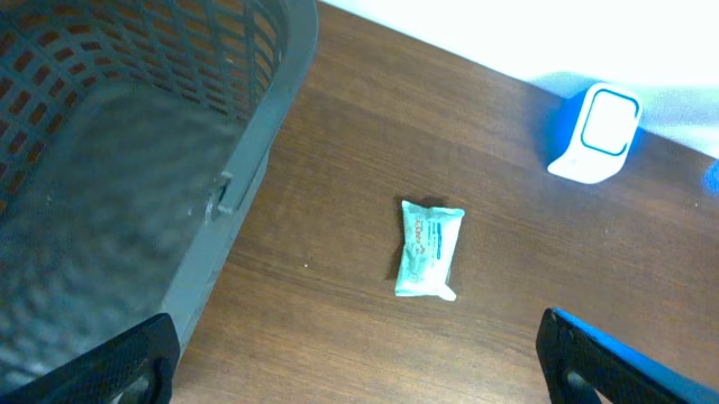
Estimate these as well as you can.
Looking down the gripper's axis, how far ahead of the tips is the small teal-and-white packet @ 433,223? A rough figure will do.
36 centimetres
Say whether the arm needs to shift left or right to align with the small teal-and-white packet @ 433,223.
right
